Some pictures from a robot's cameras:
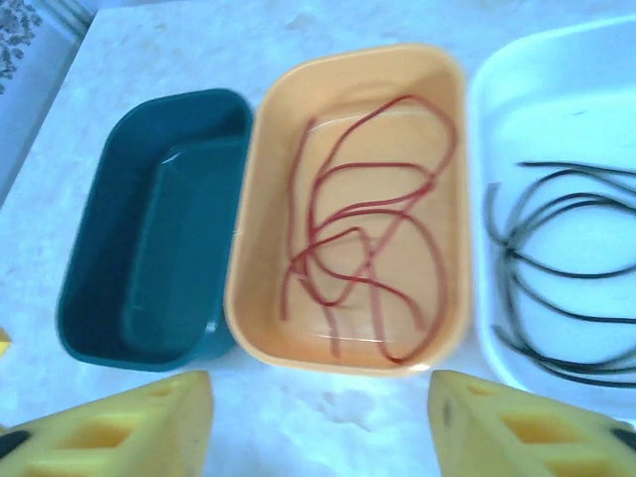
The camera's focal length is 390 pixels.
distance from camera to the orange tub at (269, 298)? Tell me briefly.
32.1 cm from the camera.

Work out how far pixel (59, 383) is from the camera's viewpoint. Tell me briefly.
38.7 cm.

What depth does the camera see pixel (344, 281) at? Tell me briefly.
Approximately 31.9 cm.

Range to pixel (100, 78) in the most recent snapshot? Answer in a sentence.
The depth is 53.0 cm.

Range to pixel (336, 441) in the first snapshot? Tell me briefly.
28.5 cm.

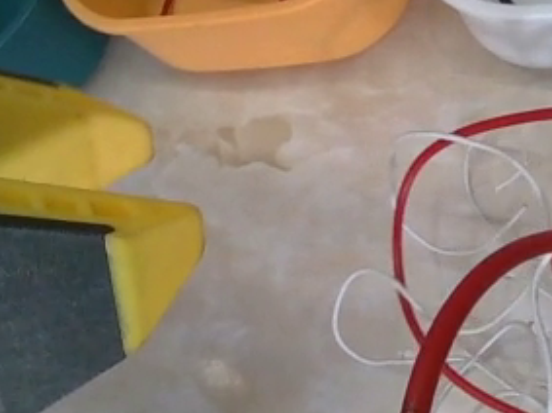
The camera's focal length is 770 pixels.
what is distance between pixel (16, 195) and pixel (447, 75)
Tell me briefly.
Best guess: 20.7 cm.

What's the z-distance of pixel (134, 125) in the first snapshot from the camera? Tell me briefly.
Estimated at 38.5 cm.

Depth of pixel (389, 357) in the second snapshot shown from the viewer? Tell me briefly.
30.6 cm from the camera.

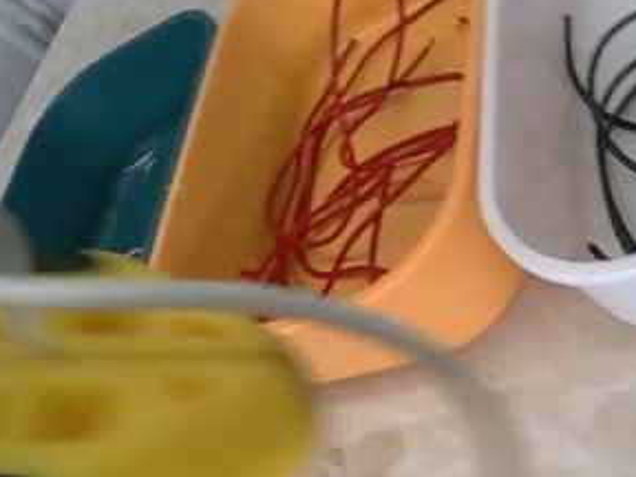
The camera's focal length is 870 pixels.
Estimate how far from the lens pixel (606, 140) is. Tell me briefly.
About 31.3 cm from the camera.

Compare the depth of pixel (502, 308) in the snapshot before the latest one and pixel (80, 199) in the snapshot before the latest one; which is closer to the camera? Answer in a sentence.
That would be pixel (80, 199) in the snapshot before the latest one.

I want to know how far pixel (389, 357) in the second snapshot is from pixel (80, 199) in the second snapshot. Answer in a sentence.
They're about 15.7 cm apart.

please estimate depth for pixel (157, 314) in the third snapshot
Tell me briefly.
Close to 12.8 cm.

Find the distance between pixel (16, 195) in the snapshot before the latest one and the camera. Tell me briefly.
Depth: 18.8 cm.

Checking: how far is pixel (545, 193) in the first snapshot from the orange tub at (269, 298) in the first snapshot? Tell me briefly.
Just about 22.7 cm.

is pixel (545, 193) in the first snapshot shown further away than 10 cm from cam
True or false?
True

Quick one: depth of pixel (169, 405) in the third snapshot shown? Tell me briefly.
Close to 11.1 cm.

